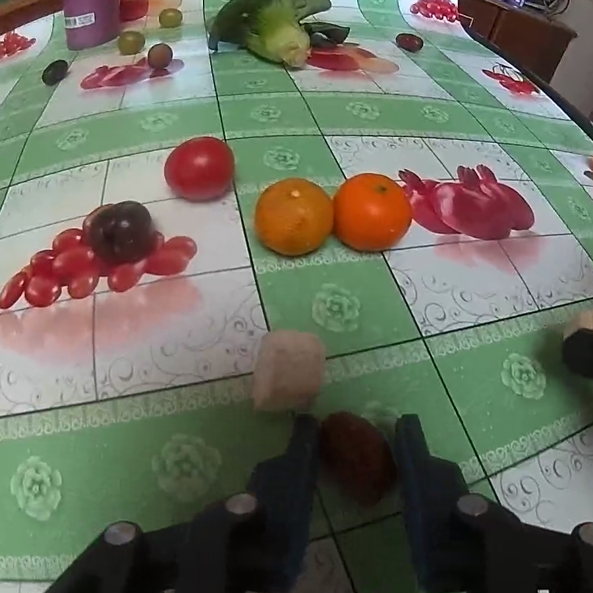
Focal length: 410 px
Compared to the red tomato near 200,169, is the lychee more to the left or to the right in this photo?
Right
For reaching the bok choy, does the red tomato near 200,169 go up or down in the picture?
Up
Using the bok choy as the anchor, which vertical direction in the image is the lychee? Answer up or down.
Down
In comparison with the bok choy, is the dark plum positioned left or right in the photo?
Left
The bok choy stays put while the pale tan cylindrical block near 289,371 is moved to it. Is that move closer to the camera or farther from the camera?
Farther
